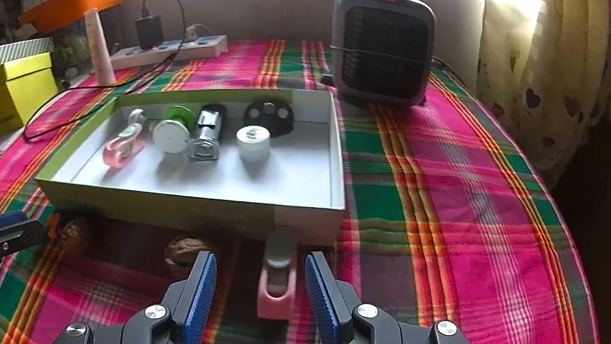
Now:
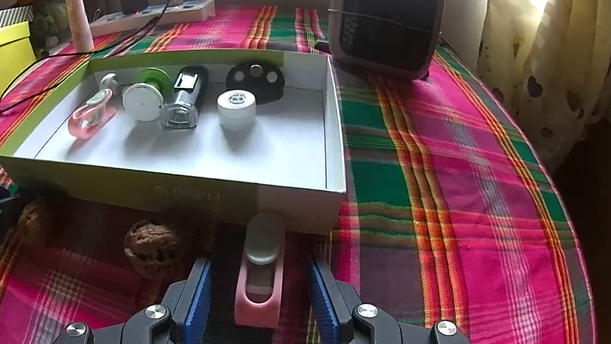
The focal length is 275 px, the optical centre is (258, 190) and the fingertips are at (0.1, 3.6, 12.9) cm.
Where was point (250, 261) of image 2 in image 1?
[270, 265]
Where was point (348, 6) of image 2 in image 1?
[348, 43]
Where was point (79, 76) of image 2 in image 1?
[107, 110]
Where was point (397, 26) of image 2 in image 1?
[393, 59]
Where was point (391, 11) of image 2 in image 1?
[387, 45]
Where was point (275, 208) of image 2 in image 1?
[289, 225]
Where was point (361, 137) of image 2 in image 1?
[362, 163]
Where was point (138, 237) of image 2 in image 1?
[178, 248]
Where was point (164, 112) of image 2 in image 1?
[190, 146]
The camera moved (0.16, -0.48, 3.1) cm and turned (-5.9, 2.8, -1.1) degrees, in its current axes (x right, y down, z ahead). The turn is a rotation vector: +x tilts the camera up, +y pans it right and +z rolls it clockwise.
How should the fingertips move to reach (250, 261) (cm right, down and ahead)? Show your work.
Same point in image 1: (270, 265)
Lens distortion: small
With the camera's turn undone = (270, 265) rotated by (5.9, -2.8, 1.1) degrees = (255, 235)
Shift in y = 235 − 261 = -26 px
Pixels from centre = 235 − 190 = 45 px
Depth = (focal length × move down − pixels from centre × move ahead) / shift = (275 × (-0.48) − 45 × 3.1) / (-26) = (-132 − 139.5) / (-26) = -271.5 / (-26) = 10.4 cm
Right of the camera = (x − centre x) × depth / focal length = (250 − 258) × 10.4 / 275 = -0.3 cm
Down from the camera = (y − centre y) × depth / focal length = (261 − 190) × 10.4 / 275 = 2.7 cm
From the fingertips = (right, down, depth) − fingertips = (-0.3, 2.7, 10.4) − (0.1, 3.6, 12.9) = (-0.4, -0.9, -2.5) cm
If I closed now, would that point be between the fingertips? maybe
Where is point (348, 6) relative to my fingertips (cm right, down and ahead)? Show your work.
Same point in image 1: (348, 43)
Lens distortion: too large to triangulate
Depth ≈ 21.2 cm
Right of the camera ≈ 8.8 cm
Down from the camera ≈ -17.8 cm
From the fingertips = (right, down, depth) − fingertips = (8.8, -17.8, 21.2) − (0.1, 3.6, 12.9) = (8.7, -21.4, 8.3) cm
If I closed now, would that point be between the fingertips? no
